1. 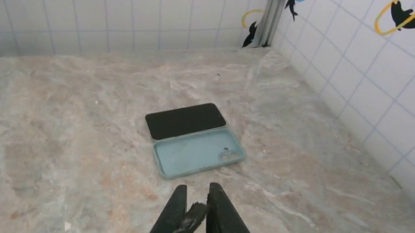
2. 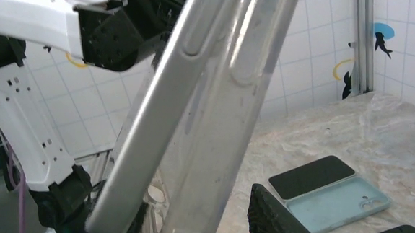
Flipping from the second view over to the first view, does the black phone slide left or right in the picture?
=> left
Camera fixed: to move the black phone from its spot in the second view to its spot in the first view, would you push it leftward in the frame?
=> yes
